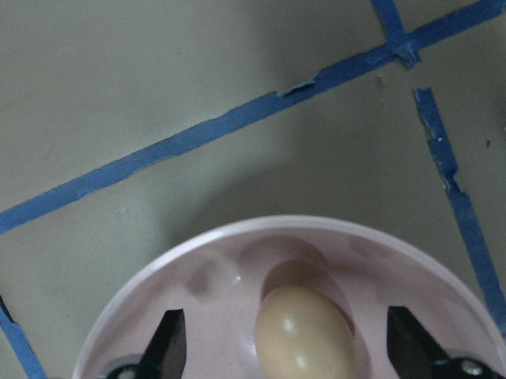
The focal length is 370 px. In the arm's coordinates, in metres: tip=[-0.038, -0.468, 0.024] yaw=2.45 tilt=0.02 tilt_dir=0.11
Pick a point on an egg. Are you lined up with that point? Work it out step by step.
Egg: at (303, 333)
Where the gripper would land: (283, 321)
Gap right in the picture ≈ 0.008 m
Gap up in the picture ≈ -0.002 m
Picture right, in the arm's axes = (cos(yaw), sin(yaw)) = (cos(2.45), sin(2.45)) = (-0.770, 0.638)
Picture up, in the arm's axes = (-sin(yaw), cos(yaw)) = (-0.638, -0.770)
Move = gap right × picture right + gap up × picture up = 0.008 × (-0.770, 0.638) + (-0.002) × (-0.638, -0.770) = (-0.005, 0.007) m
Target = tip + move = (-0.038, -0.468) + (-0.005, 0.007) = (-0.043, -0.461) m
Distance to move = √((-0.005)² + 0.007²) = 0.009 m
Lined up (within 0.02 m)? 0.009 < 0.02, so yes
